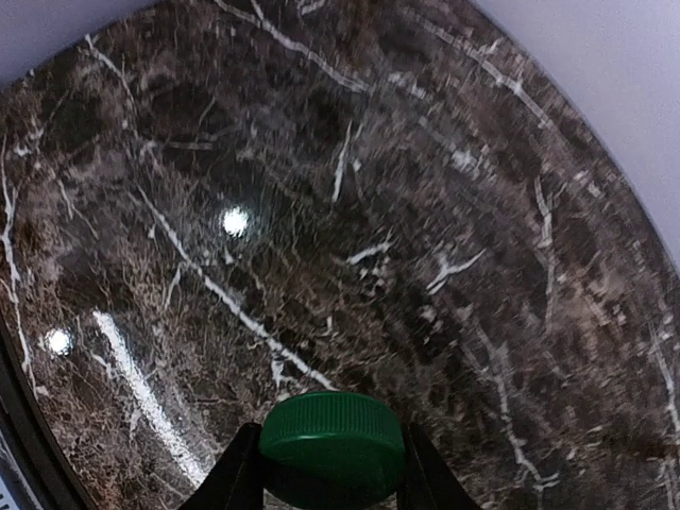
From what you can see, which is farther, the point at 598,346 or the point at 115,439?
the point at 598,346

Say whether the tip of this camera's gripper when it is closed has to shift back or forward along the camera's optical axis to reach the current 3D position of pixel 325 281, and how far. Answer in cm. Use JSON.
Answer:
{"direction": "forward", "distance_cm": 19.5}

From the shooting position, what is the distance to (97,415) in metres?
0.232

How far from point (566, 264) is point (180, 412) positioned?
1.278 feet

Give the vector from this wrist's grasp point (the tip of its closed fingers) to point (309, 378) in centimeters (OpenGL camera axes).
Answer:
(-1.6, -4.2, -17.3)

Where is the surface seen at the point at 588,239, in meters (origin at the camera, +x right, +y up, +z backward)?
(0.293, 0.018, -0.342)

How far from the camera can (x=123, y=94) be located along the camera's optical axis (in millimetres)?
311

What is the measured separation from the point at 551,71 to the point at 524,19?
0.089 metres

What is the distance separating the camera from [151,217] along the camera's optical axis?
0.927 ft

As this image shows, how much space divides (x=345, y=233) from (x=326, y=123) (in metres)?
0.111

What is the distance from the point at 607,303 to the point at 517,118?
0.781ft

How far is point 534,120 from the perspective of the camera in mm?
376

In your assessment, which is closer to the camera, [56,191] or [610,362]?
[56,191]

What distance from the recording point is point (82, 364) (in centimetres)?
24.1

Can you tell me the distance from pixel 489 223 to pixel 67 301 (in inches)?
15.30

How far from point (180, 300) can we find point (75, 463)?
6.83 inches

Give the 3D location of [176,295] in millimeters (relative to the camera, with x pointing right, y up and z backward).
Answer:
(-121, -32, -269)

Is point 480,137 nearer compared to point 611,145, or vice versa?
point 480,137

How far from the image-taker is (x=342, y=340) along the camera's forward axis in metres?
0.278

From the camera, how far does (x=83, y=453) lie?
220mm

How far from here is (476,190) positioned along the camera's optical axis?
33.3 cm

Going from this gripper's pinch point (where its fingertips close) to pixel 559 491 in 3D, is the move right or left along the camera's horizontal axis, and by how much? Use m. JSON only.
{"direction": "right", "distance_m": 0.048}

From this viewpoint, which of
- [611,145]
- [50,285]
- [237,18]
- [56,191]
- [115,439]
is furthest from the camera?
[611,145]

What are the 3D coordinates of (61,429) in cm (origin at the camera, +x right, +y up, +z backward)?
(-22.4, -14.5, -22.2)

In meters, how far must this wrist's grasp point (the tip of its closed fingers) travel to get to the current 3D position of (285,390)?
0.179

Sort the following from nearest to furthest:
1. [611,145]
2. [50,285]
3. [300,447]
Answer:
[300,447] < [50,285] < [611,145]

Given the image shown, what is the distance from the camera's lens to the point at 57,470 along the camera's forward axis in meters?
0.210
